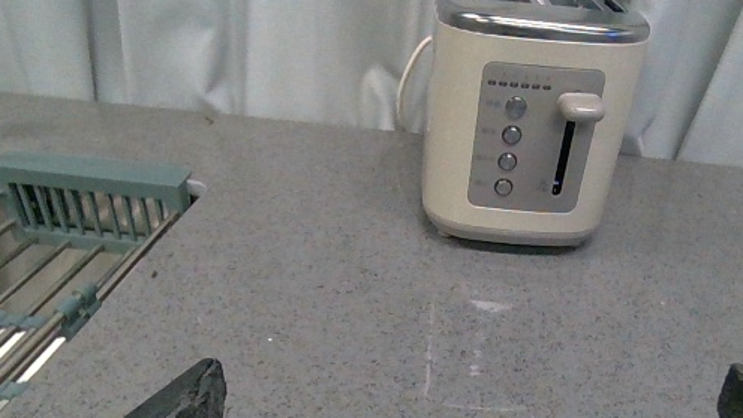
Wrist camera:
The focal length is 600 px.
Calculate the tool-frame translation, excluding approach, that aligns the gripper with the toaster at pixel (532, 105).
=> The gripper should go 7.5 centimeters to the right and 4.2 centimeters down.
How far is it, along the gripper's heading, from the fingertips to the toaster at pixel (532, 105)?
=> Around 34.3 centimeters to go.
